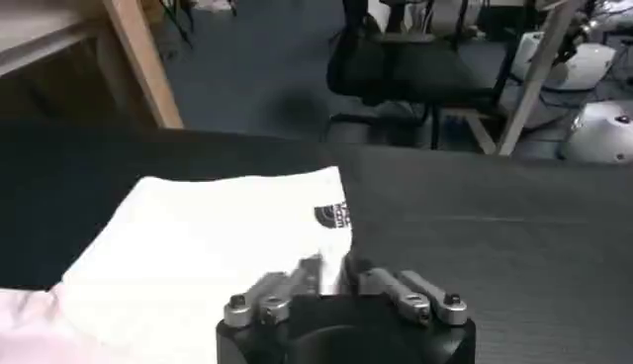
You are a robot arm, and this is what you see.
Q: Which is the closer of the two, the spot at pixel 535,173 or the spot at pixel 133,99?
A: That's the spot at pixel 535,173.
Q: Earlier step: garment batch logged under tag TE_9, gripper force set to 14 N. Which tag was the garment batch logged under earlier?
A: The batch was logged under tag TE_9.
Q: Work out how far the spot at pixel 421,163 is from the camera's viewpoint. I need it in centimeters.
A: About 31.3 cm.
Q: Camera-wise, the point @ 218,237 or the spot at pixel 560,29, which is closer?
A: The point @ 218,237, I think.
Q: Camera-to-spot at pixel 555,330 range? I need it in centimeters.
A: Looks like 19.0 cm.
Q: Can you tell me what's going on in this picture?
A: A gripper is at a piece of white fabric with a small dark logo on a black table, with an office chair and some white equipment on the floor behind.
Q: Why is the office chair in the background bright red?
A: It isn't red; the chair is black.
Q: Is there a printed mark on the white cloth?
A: Yes, a small dark one.
